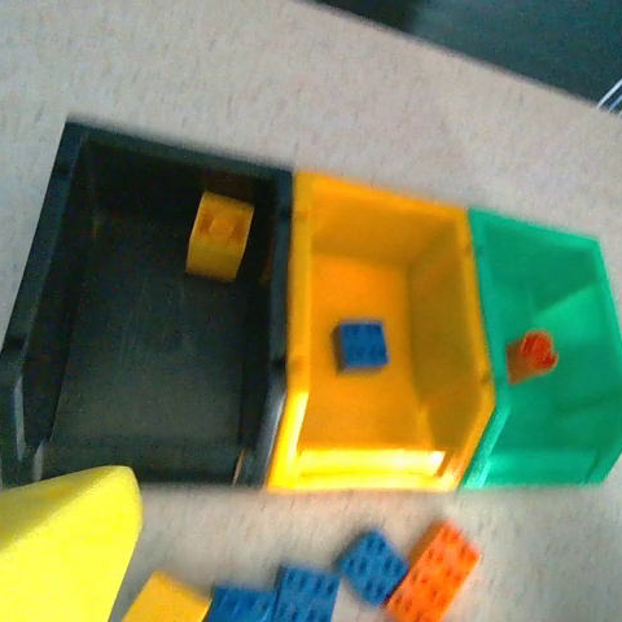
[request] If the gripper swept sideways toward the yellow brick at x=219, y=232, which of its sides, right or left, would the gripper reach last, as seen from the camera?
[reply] left
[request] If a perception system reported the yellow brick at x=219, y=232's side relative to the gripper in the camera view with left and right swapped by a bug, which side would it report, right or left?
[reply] right
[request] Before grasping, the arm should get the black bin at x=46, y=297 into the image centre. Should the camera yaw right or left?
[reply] left
